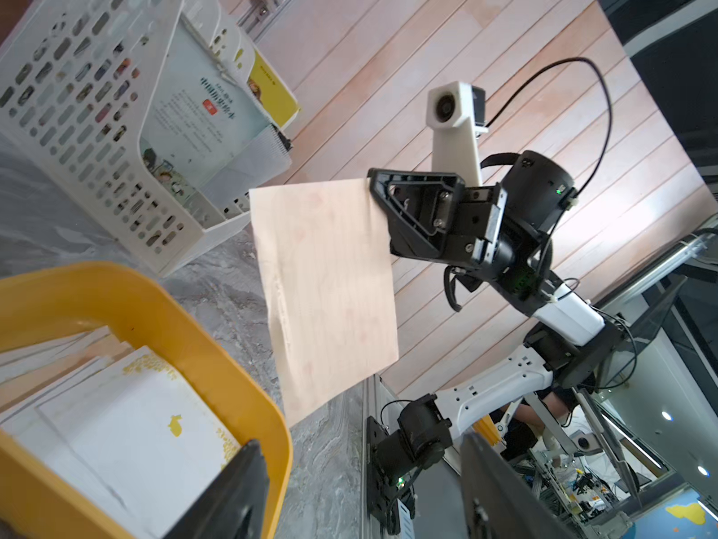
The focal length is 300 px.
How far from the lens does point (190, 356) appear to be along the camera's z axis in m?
0.31

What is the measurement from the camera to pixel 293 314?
7.35 inches

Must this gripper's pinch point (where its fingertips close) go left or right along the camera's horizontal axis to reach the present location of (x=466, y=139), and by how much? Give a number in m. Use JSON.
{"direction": "right", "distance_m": 0.090}

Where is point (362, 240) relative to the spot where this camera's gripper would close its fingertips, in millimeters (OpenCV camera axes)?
(1, -71, 119)

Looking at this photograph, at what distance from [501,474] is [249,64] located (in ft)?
2.09

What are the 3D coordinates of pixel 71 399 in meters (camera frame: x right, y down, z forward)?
(-0.211, 0.090, 0.222)

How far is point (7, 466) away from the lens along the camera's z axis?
14.9 centimetres

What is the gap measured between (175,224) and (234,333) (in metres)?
0.16

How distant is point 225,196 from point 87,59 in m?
0.21

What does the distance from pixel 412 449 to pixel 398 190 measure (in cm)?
43.1

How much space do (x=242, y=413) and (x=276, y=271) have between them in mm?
216

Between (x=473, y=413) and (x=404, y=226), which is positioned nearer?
(x=404, y=226)

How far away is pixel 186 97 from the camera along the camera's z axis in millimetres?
384

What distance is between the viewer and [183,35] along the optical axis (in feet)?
1.22

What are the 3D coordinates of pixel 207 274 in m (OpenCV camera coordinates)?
(-0.240, 0.008, 0.482)

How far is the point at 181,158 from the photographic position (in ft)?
1.29

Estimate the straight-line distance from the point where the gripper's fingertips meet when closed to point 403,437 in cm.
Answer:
48.2

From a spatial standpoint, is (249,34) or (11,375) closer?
(11,375)

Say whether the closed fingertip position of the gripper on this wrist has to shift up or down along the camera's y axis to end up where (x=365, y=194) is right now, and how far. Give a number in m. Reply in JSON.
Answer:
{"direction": "up", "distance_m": 0.101}

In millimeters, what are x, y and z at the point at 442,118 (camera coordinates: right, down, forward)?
(71, -120, 259)

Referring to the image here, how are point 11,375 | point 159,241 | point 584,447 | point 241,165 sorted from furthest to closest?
point 584,447 > point 241,165 > point 159,241 > point 11,375

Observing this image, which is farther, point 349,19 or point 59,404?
point 349,19

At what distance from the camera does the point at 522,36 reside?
675mm

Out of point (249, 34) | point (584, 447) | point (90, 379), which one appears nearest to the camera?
point (90, 379)

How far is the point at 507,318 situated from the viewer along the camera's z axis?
2.642 ft

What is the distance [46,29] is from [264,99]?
30.9 cm

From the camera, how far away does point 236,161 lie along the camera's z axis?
0.49 meters
